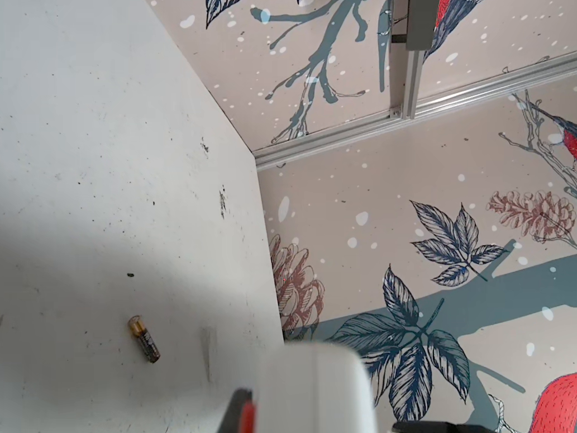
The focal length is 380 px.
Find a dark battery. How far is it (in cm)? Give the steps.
Pixel: (136, 323)
Edges: (131, 317), (156, 360)
Span in the image = sqrt((156 - 131)^2 + (360 - 317)^2) = 50 px
Real span ≈ 4.5 cm
Depth = focal length * real span / span in the image = 380 * 4.5 / 50 = 34.2 cm
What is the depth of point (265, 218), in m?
0.994
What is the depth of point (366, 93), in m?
0.906
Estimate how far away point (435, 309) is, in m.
0.817
